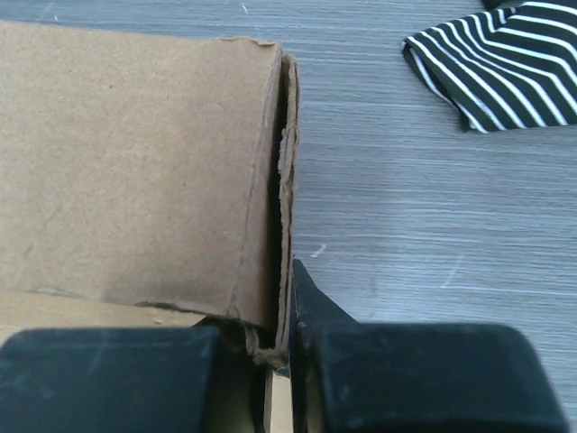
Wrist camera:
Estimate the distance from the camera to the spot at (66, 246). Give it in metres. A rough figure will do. 0.06 m
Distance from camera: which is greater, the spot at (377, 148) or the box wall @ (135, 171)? the spot at (377, 148)
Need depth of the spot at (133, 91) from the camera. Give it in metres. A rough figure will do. 0.07 m
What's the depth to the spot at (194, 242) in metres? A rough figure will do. 0.06 m
